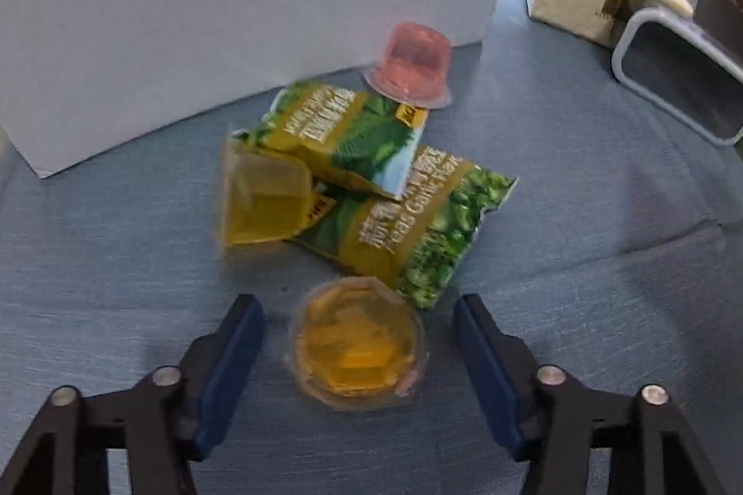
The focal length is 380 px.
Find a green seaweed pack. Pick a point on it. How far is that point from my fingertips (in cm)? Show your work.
Where the fingertips would meet: pixel (359, 300), depth ≈ 13.1 cm
Green seaweed pack: pixel (357, 139), depth ≈ 14.1 cm
Ahead = object depth - fingertip depth = 14.1 - 13.1 = 1.0 cm
Right of the fingertips ≈ -0.1 cm
Down from the fingertips ≈ -5.8 cm
Total distance = sqrt(ahead^2 + right^2 + down^2) = sqrt(1.0^2 + (-0.1)^2 + (-5.8)^2) = 5.9 cm
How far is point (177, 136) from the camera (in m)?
0.166
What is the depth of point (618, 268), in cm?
14.2
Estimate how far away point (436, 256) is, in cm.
12.0
